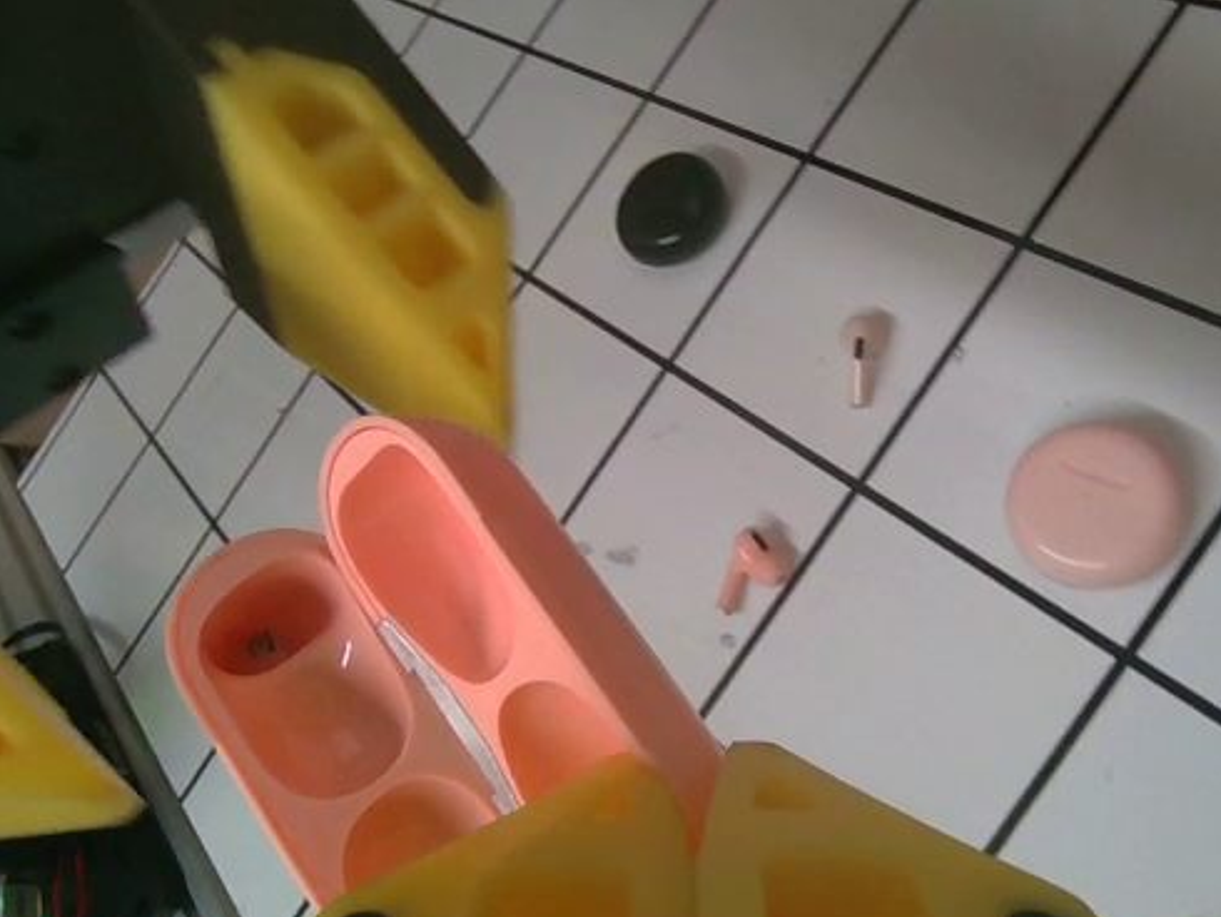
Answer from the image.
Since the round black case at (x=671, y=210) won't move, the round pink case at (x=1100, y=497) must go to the left in the image to meet it.
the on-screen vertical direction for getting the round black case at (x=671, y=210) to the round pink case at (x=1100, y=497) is down
